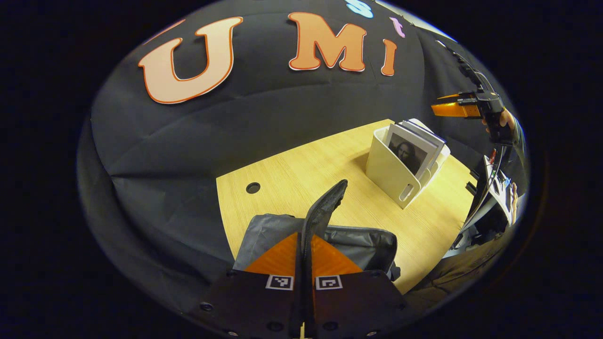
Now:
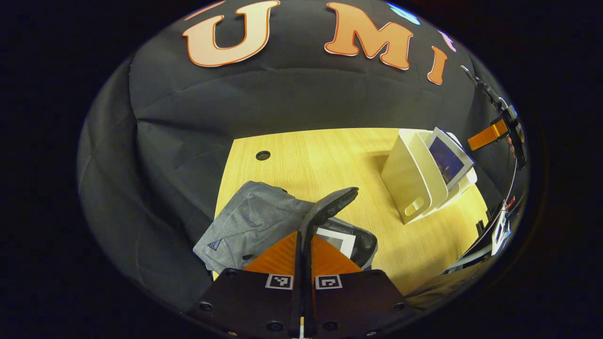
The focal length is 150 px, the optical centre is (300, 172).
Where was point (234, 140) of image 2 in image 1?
[217, 178]
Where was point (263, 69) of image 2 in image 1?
[231, 99]
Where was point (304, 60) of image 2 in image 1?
[270, 83]
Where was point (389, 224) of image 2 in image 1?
[391, 213]
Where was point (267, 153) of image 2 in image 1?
[256, 184]
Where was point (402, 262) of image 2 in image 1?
[415, 240]
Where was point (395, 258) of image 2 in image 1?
[406, 240]
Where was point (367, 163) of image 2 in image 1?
[351, 167]
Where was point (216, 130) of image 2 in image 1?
[195, 172]
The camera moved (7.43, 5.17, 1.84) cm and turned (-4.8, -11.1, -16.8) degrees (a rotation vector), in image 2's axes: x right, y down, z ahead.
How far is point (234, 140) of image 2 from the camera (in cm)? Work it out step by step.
Match in image 1: (217, 178)
Lens distortion: too large to triangulate
Depth by eye ≈ 67.6 cm
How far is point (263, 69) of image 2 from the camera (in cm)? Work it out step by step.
Match in image 1: (231, 99)
Lens distortion: too large to triangulate
Depth by eye ≈ 40.8 cm
